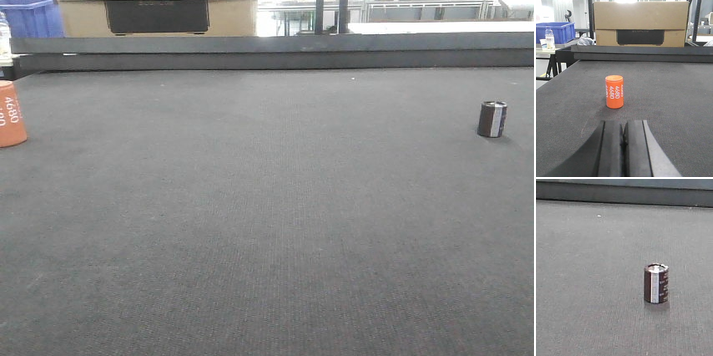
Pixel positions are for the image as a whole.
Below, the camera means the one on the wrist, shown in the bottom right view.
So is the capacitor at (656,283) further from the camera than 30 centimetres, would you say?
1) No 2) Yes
2)
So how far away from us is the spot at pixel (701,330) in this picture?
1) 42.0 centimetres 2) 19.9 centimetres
1)
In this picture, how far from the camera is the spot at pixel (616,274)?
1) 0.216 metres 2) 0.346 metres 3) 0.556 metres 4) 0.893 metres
3)
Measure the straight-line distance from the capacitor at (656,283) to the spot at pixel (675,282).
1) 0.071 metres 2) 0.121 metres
1)
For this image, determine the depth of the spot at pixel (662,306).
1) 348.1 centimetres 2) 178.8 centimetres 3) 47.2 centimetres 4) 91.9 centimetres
3)
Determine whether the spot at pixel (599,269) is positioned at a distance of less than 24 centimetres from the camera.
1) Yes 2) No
2)
